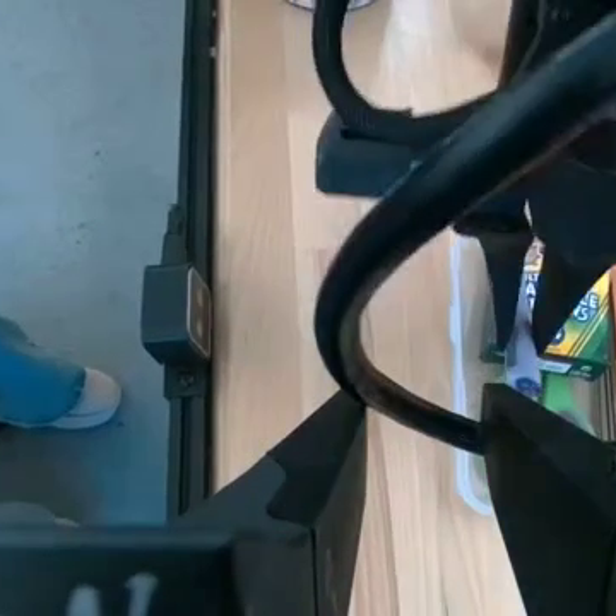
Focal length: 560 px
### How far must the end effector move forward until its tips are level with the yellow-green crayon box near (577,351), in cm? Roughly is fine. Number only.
20

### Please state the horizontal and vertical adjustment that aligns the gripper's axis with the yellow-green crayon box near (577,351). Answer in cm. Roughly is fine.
right 10, down 8

